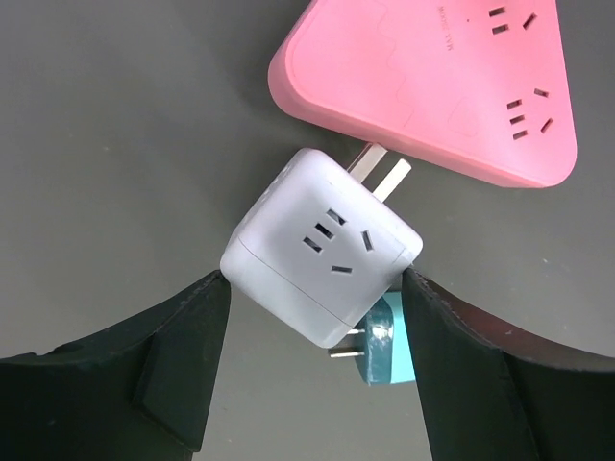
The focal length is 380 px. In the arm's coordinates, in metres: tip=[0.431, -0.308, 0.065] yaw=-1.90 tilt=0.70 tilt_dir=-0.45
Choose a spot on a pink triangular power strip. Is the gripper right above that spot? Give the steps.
Pink triangular power strip: at (432, 86)
Where the gripper would land: (314, 279)
Error right in the image: about 0.045 m
Error up in the image: about 0.073 m
Image right, in the arm's axes = (cos(yaw), sin(yaw)) = (cos(-1.90), sin(-1.90)) = (-0.323, -0.946)
Image up, in the arm's axes = (-sin(yaw), cos(yaw)) = (0.946, -0.323)
Move = error right * image right + error up * image up = 0.045 * (-0.323, -0.946) + 0.073 * (0.946, -0.323) = (0.055, -0.066) m
New position = tip + move = (0.431, -0.308) + (0.055, -0.066) = (0.486, -0.374) m
Distance to move = sqrt(0.055^2 + (-0.066)^2) = 0.086 m
Lined up (within 0.02 m)? 0.086 >= 0.02, so no
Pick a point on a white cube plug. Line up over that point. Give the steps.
White cube plug: at (322, 254)
Where the gripper would land: (314, 279)
Error right in the image: about 0.001 m
Error up in the image: about 0.014 m
Image right, in the arm's axes = (cos(yaw), sin(yaw)) = (cos(-1.90), sin(-1.90)) = (-0.323, -0.946)
Image up, in the arm's axes = (-sin(yaw), cos(yaw)) = (0.946, -0.323)
Move = error right * image right + error up * image up = 0.001 * (-0.323, -0.946) + 0.014 * (0.946, -0.323) = (0.013, -0.005) m
New position = tip + move = (0.431, -0.308) + (0.013, -0.005) = (0.444, -0.313) m
Distance to move = sqrt(0.013^2 + (-0.005)^2) = 0.014 m
Already lined up (within 0.02 m)? 0.014 < 0.02, so yes
